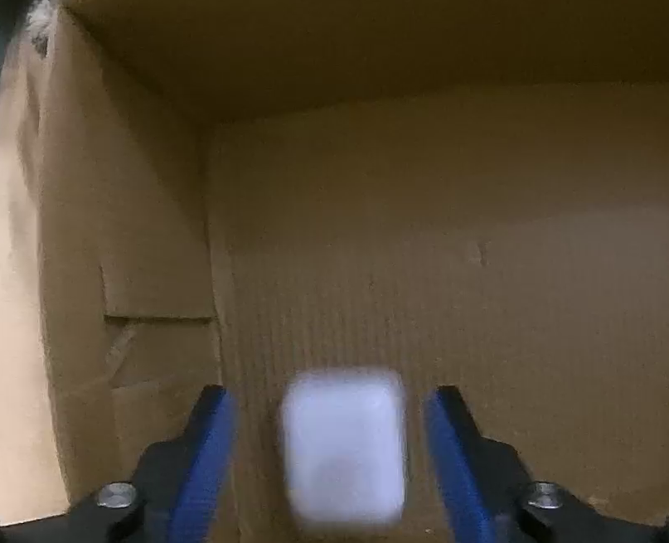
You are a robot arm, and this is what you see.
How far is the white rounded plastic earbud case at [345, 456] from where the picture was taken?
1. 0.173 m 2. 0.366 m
1. 0.173 m

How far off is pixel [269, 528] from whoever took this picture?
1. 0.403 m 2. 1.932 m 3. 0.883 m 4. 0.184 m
4. 0.184 m

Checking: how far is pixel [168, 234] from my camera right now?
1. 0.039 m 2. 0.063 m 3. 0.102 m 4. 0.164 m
4. 0.164 m

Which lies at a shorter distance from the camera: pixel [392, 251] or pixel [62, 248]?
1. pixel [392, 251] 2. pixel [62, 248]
2. pixel [62, 248]

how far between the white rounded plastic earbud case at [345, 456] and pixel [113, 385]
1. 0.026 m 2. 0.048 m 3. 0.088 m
3. 0.088 m

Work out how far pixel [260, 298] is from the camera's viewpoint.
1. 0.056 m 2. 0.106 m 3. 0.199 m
3. 0.199 m

